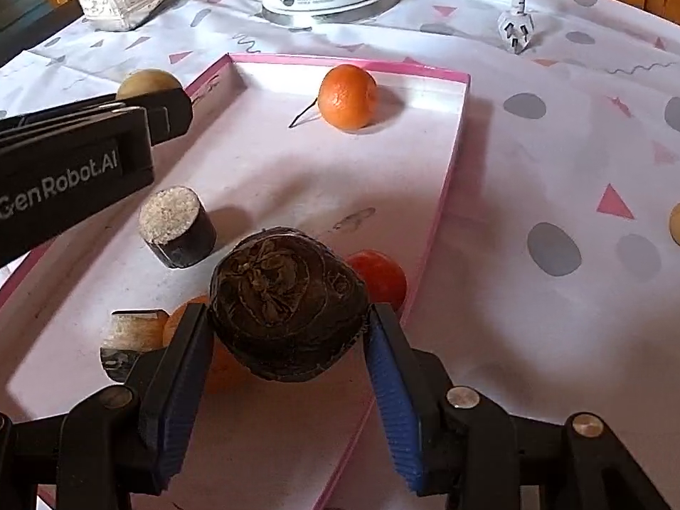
**is the dark wrinkly brown fruit @ (286,305) farther from the camera than the red fruit @ (378,277) or closer? one word please**
closer

**In the robot's view, is the dark wrinkly brown fruit @ (286,305) narrower than 30 millimetres? Return a boolean.**
false

